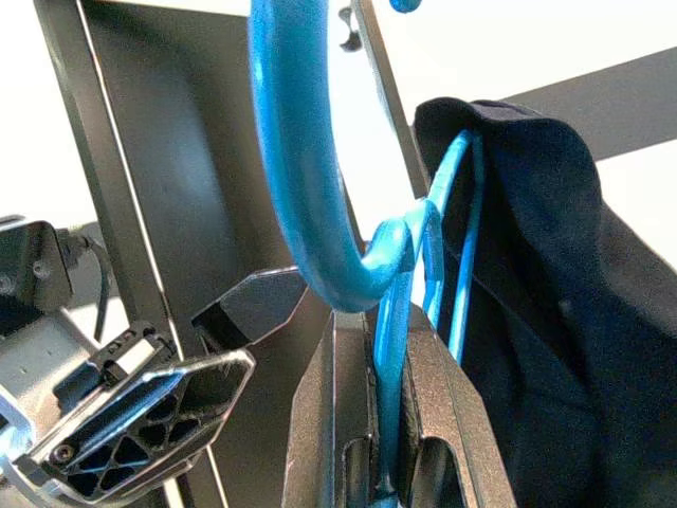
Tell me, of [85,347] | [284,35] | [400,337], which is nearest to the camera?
[284,35]

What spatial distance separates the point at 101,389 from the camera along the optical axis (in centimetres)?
15.0

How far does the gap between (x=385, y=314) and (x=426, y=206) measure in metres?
0.035

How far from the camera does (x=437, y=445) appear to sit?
0.210 feet

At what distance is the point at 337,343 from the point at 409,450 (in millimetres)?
21

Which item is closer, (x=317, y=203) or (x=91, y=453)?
(x=317, y=203)

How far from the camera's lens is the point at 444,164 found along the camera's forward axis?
0.117 m

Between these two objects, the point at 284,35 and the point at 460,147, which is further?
the point at 460,147

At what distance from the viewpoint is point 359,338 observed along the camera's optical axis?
7.8cm

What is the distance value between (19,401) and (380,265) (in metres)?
0.153

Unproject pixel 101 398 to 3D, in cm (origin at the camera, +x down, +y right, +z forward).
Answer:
(5.1, -8.0, 14.4)

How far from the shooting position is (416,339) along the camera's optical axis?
0.078 meters

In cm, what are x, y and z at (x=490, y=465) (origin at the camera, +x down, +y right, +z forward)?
(3.2, 2.2, 6.2)

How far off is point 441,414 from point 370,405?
1.1cm

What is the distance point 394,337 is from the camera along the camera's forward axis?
0.072 meters

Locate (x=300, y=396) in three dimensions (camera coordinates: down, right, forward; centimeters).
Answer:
(2.5, -0.6, 7.1)

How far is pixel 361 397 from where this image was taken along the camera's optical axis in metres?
0.068

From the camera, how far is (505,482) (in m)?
0.061

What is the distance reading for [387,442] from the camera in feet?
0.235

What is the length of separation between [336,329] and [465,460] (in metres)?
0.030

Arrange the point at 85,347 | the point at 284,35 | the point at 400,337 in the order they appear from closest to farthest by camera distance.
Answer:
the point at 284,35 < the point at 400,337 < the point at 85,347

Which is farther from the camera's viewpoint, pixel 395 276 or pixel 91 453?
pixel 91 453
